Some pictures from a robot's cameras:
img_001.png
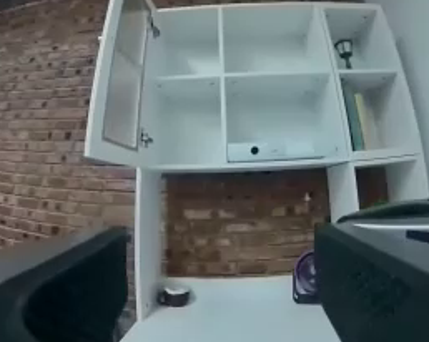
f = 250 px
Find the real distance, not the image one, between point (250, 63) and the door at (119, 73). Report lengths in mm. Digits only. 664
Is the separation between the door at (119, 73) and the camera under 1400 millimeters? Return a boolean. True
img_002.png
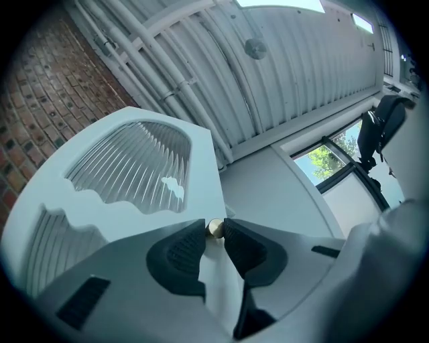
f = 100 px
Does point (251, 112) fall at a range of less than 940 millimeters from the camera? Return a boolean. False
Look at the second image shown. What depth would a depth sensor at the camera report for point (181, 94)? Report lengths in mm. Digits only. 1006
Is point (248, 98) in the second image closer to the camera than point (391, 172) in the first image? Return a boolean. False
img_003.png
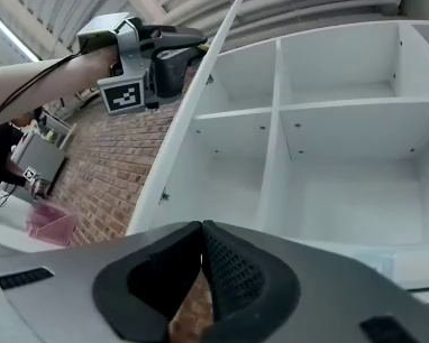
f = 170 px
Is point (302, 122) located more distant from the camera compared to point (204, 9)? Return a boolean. False
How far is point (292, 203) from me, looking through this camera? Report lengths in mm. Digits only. 516
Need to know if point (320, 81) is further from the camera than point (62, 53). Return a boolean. False
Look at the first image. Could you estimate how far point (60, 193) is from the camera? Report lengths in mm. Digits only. 1251
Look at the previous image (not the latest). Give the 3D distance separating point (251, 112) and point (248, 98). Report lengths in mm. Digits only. 203
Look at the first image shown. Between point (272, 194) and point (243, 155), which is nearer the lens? point (243, 155)
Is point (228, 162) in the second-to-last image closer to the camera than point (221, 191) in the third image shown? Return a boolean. False
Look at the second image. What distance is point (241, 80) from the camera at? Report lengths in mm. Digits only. 992
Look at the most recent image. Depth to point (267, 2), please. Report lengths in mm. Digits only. 701
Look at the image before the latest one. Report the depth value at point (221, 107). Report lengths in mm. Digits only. 1219
